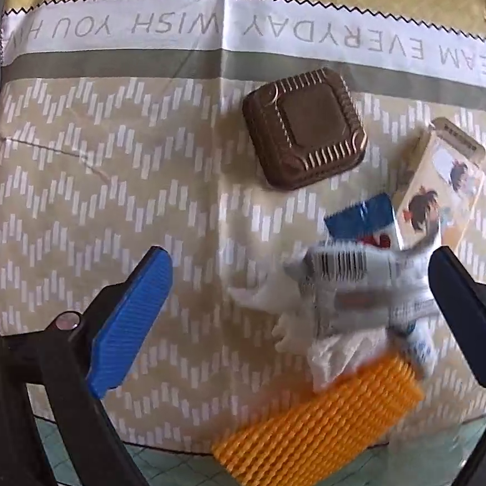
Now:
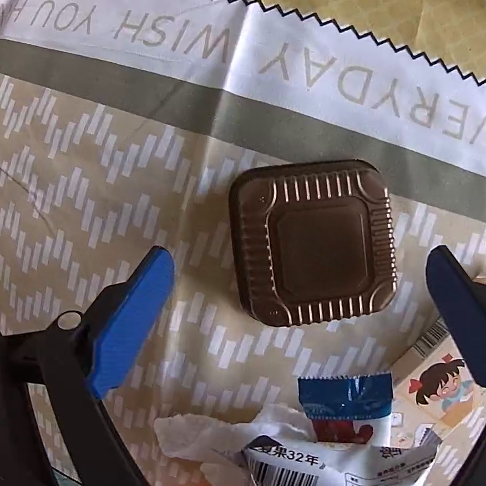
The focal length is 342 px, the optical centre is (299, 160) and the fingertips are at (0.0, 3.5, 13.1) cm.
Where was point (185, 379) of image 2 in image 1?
[238, 262]
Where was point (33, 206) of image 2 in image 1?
[85, 166]
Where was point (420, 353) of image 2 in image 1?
[402, 190]
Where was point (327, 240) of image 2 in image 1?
[315, 109]
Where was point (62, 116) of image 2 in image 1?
[101, 92]
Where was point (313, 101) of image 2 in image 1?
[281, 45]
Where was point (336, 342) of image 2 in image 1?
[340, 197]
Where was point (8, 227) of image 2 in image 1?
[61, 192]
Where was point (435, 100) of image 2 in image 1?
[358, 31]
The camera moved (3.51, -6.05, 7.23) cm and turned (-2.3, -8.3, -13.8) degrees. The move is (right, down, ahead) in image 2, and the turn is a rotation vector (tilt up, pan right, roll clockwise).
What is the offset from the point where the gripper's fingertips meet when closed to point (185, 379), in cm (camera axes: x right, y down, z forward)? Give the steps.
Match in image 1: (238, 262)
Lens distortion: too large to triangulate
Estimated depth ≈ 13.8 cm
Right of the camera ≈ -5.7 cm
Down from the camera ≈ 10.9 cm
Offset = (right, down, depth) - fingertips = (-5.7, 10.9, 13.8) - (0.0, 3.5, 13.1) = (-5.7, 7.4, 0.7) cm
Between the fingers? no
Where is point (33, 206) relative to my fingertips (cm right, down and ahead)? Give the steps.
Match in image 1: (85, 166)
Lens distortion: too large to triangulate
Estimated depth ≈ 14.4 cm
Right of the camera ≈ -14.6 cm
Down from the camera ≈ 2.5 cm
Offset = (right, down, depth) - fingertips = (-14.6, 2.5, 14.4) - (0.0, 3.5, 13.1) = (-14.6, -1.0, 1.3) cm
Between the fingers? no
